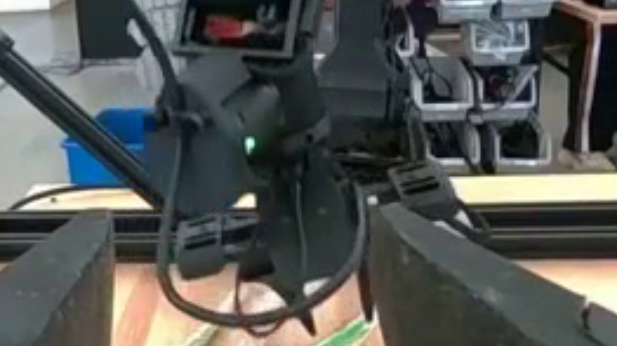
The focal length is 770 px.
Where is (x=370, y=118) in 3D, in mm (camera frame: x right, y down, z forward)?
(45, -43, 614)

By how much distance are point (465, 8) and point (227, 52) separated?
1.855m

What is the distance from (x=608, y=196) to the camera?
2.504ft

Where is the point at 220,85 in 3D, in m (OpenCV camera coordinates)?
(-0.047, -0.046, 0.396)

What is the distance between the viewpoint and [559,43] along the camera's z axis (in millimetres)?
2423

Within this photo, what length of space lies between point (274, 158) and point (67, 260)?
1.183 ft

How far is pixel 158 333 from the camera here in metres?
0.564

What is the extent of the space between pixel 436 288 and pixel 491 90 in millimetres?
2281

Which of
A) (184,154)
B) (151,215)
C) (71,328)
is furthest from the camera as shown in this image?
(151,215)

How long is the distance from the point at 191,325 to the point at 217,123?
24.2 centimetres

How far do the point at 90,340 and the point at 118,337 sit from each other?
0.500 metres

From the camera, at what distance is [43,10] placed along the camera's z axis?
5119 millimetres

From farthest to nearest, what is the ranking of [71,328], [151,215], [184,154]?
[151,215]
[184,154]
[71,328]

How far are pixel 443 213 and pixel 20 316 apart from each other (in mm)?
433

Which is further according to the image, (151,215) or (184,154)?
(151,215)

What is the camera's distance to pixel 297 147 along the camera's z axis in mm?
454

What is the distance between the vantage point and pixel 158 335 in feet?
1.852

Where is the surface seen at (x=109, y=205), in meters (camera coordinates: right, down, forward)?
(-0.198, 0.033, 0.737)

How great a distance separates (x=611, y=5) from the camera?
213.2cm

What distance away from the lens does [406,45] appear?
7.330 ft

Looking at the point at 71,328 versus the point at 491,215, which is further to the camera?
the point at 491,215

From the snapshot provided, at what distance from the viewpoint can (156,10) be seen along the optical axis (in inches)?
104.29
